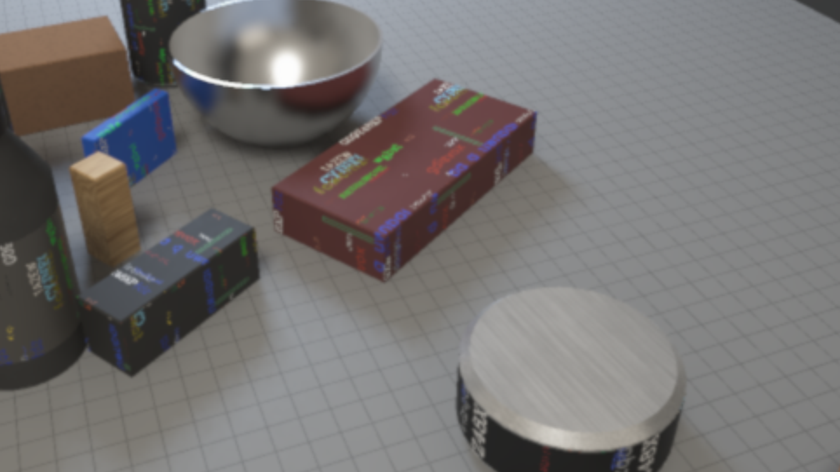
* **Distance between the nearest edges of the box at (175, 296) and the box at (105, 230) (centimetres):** 3.5
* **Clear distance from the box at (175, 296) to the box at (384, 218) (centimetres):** 3.2
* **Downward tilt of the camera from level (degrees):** 37
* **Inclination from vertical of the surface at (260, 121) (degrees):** 21
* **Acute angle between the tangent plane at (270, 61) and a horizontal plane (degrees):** 52
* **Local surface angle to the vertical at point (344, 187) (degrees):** 90
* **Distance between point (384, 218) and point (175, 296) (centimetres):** 10.2
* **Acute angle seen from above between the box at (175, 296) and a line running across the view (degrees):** 56
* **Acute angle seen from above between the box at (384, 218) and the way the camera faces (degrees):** 34
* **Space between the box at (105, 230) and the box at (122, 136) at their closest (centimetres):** 2.8
